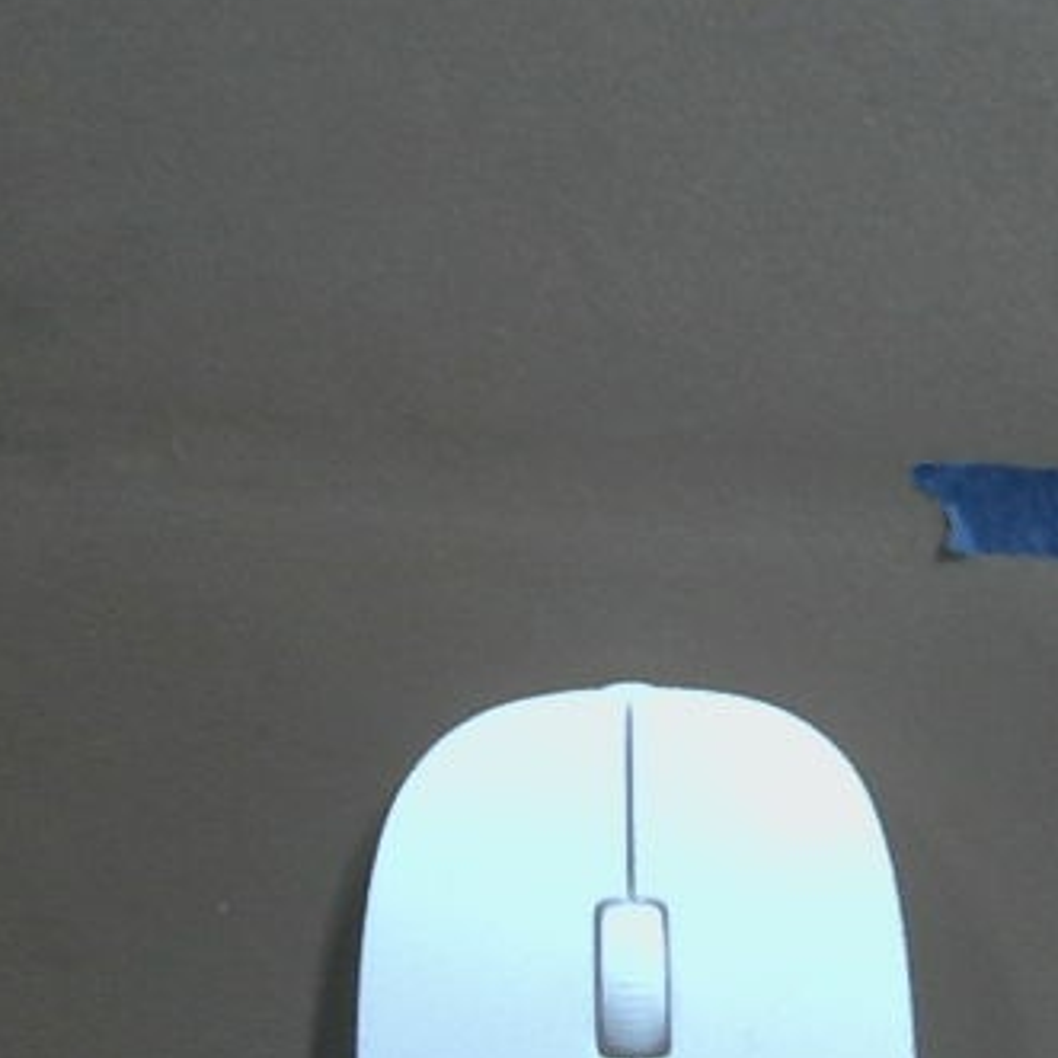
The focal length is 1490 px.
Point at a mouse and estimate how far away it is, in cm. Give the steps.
Position in the image: (637, 1040)
Edge pixels: (359, 981), (906, 981)
Apparent size = 906 - 359 = 547 px
Actual size ≈ 5.5 cm
Distance = focal length · actual size / apparent size = 1490 · 5.5 / 547 = 15.0 cm
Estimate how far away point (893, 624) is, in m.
0.17
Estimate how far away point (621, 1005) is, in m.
0.15
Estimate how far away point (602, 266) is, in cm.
16.2
